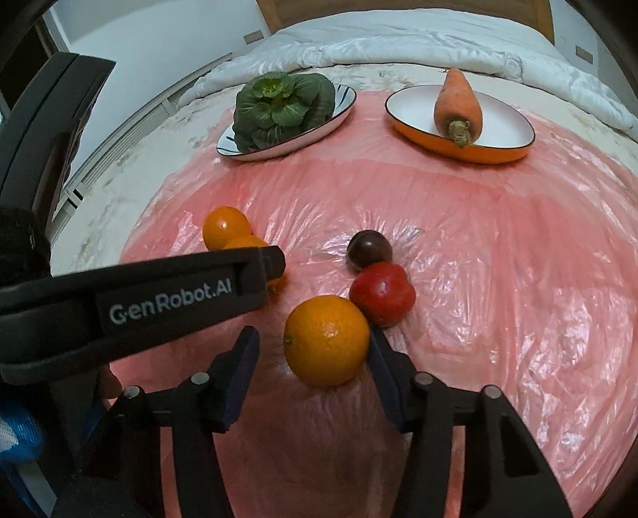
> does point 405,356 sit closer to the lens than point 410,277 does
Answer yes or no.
Yes.
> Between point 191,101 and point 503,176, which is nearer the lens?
point 503,176
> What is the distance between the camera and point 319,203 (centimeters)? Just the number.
18.2
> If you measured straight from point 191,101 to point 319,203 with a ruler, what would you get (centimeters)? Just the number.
92.4
